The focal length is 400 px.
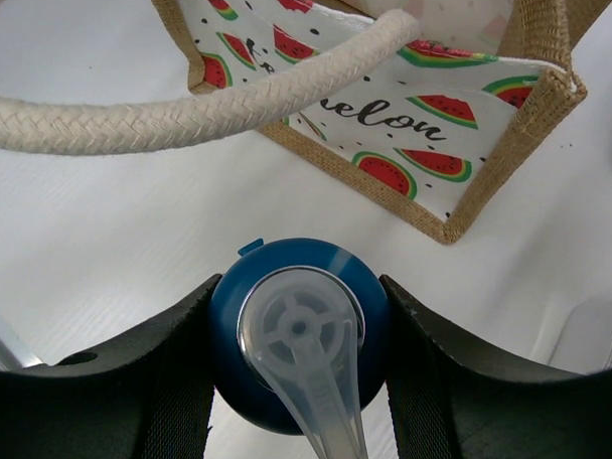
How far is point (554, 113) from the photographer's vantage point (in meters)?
0.117

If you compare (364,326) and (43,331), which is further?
(43,331)

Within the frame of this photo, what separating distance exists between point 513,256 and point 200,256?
20.3 centimetres

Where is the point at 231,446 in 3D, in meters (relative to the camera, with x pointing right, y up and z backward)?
(-0.044, -0.126, -0.228)

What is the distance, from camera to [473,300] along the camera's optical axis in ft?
0.797

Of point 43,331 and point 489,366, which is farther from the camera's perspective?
point 43,331

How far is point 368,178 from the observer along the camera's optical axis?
10.39 inches

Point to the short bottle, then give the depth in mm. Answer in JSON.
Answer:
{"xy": [292, 332], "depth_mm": 100}

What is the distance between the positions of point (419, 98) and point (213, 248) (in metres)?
0.164

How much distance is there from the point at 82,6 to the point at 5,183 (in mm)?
162

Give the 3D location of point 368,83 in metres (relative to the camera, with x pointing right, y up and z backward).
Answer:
(0.025, 0.059, -0.157)

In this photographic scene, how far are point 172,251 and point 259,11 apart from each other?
0.163 m

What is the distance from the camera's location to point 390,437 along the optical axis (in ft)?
0.736

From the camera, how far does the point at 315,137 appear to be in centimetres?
26.8

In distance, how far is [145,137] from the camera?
79mm

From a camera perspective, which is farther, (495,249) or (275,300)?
(495,249)

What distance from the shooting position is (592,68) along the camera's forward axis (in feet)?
0.933

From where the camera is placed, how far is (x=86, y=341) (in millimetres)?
250
